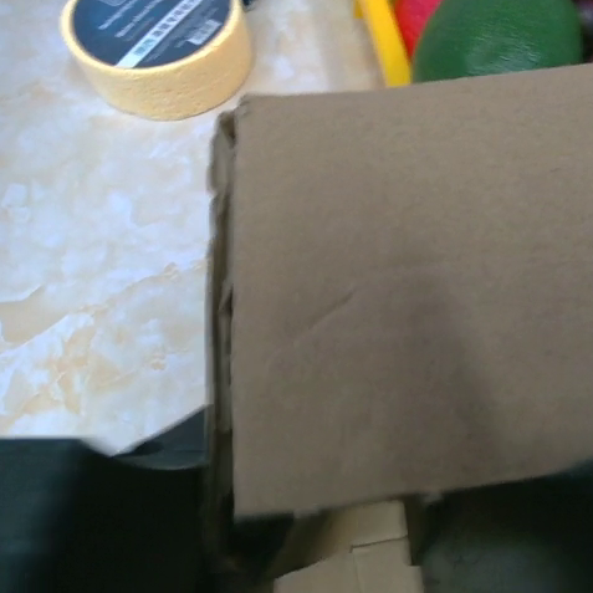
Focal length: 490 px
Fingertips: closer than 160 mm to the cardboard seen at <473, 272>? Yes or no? yes
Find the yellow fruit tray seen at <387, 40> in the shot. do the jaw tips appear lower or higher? lower
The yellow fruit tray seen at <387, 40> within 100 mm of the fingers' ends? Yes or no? no
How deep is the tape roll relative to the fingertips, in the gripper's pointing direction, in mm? 184
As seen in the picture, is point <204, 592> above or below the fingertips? below
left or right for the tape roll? left
